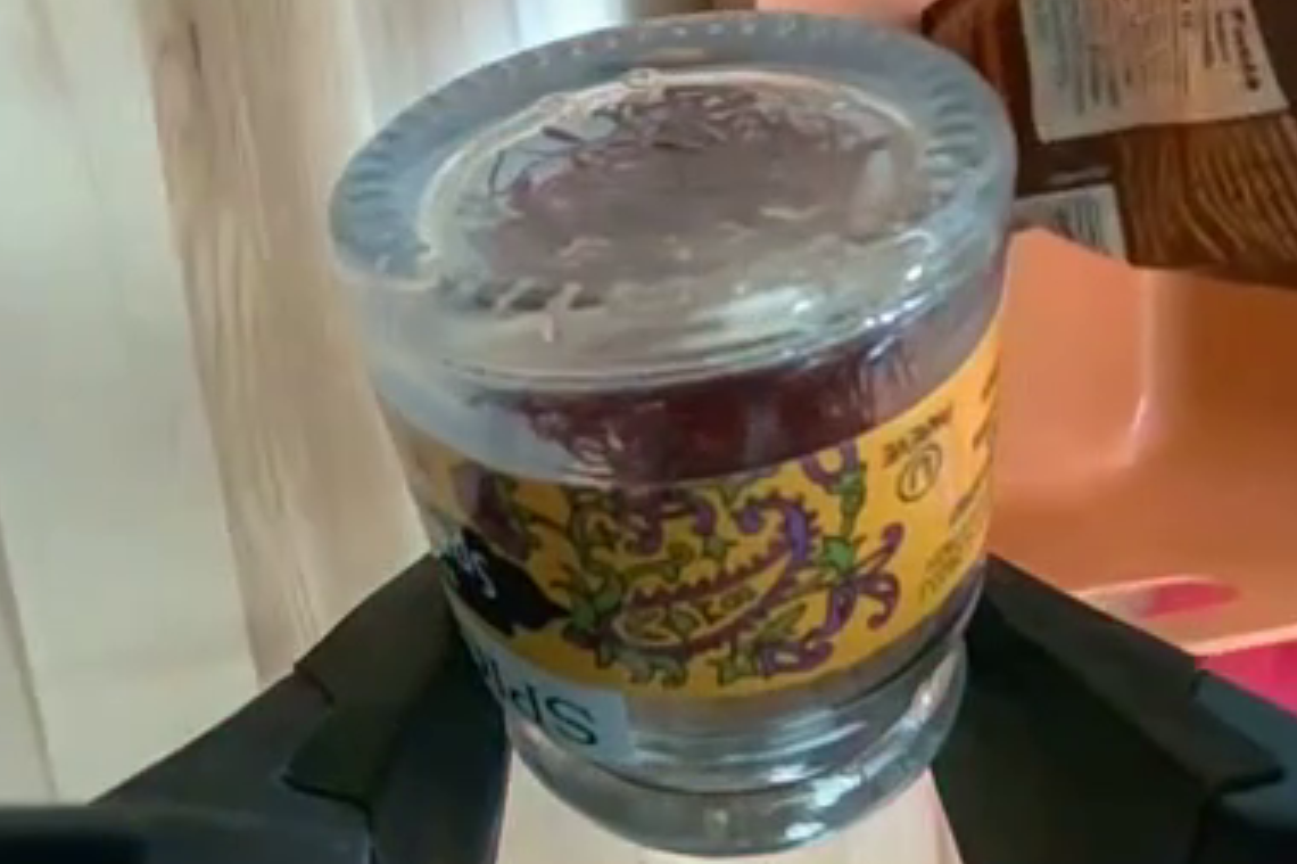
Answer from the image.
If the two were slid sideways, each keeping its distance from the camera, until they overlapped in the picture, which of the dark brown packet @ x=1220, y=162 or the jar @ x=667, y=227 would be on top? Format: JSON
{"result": "the jar"}

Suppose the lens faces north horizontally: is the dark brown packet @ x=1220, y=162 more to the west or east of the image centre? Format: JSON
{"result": "east"}

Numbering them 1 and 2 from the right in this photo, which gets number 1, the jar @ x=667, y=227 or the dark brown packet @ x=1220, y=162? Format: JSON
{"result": "the dark brown packet"}

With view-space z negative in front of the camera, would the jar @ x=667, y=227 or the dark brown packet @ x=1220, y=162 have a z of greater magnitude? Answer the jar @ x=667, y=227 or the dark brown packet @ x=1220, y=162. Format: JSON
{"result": "the dark brown packet"}

